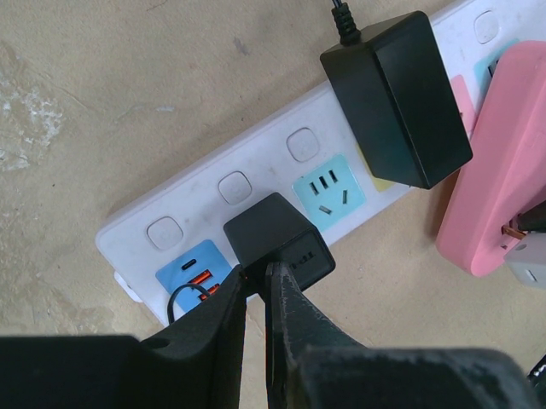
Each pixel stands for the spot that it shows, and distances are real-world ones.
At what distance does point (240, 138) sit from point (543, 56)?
0.157 m

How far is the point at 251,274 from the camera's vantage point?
5.75 inches

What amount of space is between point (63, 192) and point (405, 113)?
17.6 centimetres

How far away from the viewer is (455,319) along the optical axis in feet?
0.936

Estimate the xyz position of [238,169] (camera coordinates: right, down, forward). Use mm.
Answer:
(-17, -18, 186)

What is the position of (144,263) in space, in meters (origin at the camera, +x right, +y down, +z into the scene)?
(-0.064, 0.030, 0.185)

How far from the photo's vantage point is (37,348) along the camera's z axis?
3.7 cm

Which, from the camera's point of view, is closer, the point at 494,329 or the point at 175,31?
the point at 175,31

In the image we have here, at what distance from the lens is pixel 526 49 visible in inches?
7.29

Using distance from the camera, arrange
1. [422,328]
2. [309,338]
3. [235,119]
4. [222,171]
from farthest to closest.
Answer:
[422,328] > [235,119] > [222,171] > [309,338]

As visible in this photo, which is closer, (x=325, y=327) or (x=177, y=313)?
(x=325, y=327)

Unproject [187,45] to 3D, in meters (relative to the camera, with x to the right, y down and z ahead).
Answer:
(-0.045, -0.084, 0.195)

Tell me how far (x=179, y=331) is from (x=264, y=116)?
154 millimetres

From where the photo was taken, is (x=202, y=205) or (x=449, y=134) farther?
(x=202, y=205)

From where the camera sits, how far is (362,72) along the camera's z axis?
157 mm

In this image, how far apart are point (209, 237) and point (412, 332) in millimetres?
184

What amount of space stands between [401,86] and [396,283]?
0.525ft

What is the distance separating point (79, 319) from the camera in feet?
0.700

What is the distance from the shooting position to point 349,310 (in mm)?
258

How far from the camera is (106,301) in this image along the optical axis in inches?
8.46

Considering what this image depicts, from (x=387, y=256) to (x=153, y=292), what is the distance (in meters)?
0.157

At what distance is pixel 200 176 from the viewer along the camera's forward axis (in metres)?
0.182

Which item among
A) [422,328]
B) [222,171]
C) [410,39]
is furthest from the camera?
[422,328]
